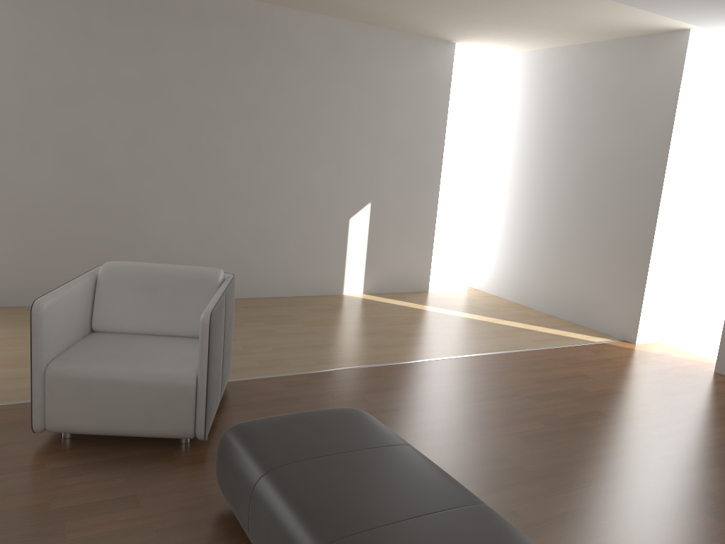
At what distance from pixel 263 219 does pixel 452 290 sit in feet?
7.82

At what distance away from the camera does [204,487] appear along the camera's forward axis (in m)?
2.57

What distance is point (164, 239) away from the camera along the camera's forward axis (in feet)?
17.5

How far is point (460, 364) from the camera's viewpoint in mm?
4446

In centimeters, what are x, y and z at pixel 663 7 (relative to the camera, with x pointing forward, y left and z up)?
(412, -197, 173)

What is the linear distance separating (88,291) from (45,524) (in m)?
1.29

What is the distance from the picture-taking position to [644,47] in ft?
17.4

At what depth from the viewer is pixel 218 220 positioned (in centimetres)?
554

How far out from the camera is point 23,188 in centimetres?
475

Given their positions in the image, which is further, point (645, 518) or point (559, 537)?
point (645, 518)

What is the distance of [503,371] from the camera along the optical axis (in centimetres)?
437

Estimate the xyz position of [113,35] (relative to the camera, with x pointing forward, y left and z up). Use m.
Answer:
(4.84, 1.92, 1.83)

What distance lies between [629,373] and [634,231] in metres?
1.43

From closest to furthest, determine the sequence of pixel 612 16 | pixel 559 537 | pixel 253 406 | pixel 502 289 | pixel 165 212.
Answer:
pixel 559 537 < pixel 253 406 < pixel 612 16 < pixel 165 212 < pixel 502 289

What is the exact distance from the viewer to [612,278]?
561cm

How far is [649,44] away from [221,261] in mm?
4110

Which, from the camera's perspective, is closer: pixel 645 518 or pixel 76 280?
pixel 645 518

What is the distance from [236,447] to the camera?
228cm

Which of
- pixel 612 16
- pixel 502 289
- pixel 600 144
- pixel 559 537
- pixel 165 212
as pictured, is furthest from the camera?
pixel 502 289

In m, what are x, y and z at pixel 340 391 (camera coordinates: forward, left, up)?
(3.74, 0.13, -0.71)

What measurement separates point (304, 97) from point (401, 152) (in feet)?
3.85

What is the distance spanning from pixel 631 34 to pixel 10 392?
5.30 meters

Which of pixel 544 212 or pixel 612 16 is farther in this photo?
pixel 544 212
